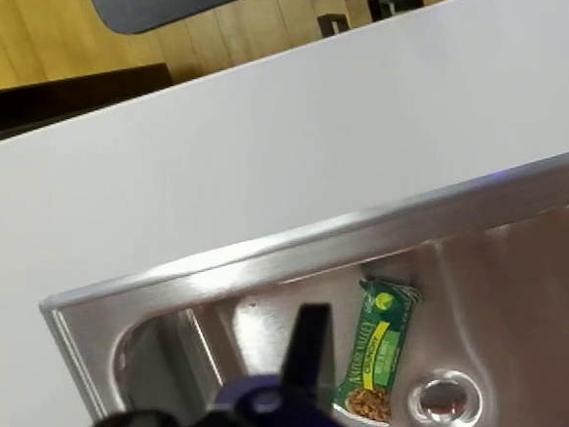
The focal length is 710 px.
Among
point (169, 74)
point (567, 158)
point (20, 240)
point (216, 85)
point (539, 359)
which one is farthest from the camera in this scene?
point (169, 74)

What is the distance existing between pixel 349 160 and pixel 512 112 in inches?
4.28

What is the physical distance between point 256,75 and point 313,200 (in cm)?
8.8

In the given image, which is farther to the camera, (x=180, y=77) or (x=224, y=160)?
(x=180, y=77)

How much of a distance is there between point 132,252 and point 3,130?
383mm

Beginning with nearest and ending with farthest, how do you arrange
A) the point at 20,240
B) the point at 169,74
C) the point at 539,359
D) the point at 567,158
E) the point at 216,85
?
the point at 567,158 → the point at 216,85 → the point at 20,240 → the point at 539,359 → the point at 169,74

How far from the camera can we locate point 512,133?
17.28 inches

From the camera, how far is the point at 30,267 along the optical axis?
1.768 feet

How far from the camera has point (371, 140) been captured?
461 millimetres

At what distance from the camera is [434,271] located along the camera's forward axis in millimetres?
586

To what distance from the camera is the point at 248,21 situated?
132.0 cm

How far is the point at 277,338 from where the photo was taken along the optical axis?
0.630m

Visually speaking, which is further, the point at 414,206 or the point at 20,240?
the point at 20,240

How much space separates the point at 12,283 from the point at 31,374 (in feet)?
0.241

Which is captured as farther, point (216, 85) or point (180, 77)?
point (180, 77)

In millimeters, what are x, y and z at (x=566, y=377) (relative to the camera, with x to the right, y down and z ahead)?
(243, 142, 582)

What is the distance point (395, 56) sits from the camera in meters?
0.443

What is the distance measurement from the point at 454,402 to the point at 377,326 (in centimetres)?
10.6

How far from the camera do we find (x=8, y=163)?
1.711 feet

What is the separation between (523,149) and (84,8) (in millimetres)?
1141

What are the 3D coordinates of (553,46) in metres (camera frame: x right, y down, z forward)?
(0.164, -0.102, 0.420)

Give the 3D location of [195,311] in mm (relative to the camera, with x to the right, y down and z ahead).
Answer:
(-73, 83, 612)

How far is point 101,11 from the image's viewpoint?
1.660 feet
